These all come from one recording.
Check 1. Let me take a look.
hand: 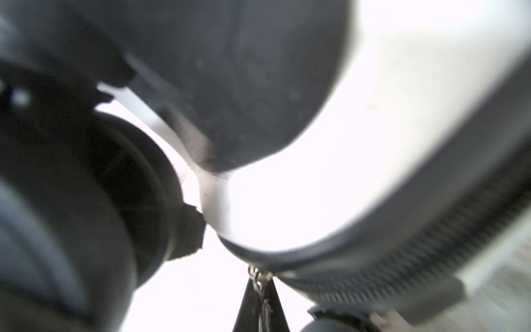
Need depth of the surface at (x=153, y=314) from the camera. roughly 12.9 in
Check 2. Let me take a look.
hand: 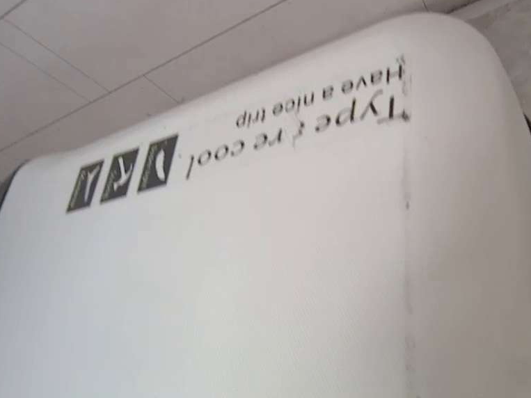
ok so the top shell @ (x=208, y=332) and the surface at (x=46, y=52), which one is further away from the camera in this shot the surface at (x=46, y=52)
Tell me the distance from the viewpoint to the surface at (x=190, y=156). roughly 9.4 in
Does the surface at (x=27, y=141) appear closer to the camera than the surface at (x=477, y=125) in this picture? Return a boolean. false
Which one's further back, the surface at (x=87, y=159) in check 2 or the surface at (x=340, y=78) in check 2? the surface at (x=87, y=159) in check 2
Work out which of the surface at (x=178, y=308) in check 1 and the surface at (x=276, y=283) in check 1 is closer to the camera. the surface at (x=276, y=283) in check 1
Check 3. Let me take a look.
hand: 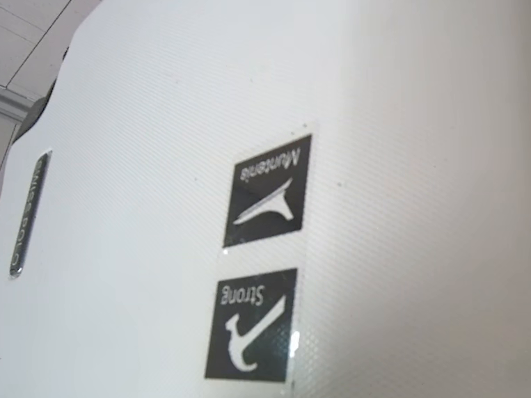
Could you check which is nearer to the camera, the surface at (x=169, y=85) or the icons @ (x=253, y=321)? the icons @ (x=253, y=321)
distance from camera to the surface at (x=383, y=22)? roughly 4.0 in
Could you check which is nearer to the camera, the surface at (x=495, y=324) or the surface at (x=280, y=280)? the surface at (x=495, y=324)
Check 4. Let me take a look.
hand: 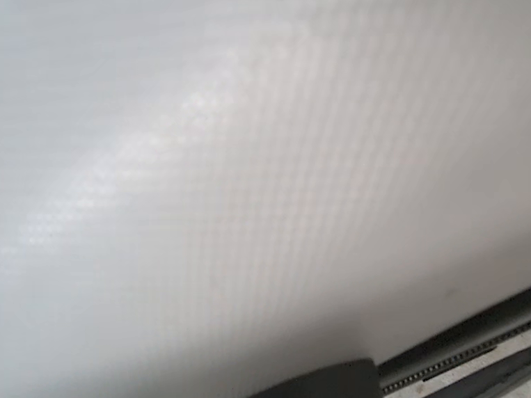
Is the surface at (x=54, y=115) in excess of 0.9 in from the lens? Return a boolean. true
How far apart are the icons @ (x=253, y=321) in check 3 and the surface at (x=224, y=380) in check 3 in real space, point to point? roughly 0.5 in
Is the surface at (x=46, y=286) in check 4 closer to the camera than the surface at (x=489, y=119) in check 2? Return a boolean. true
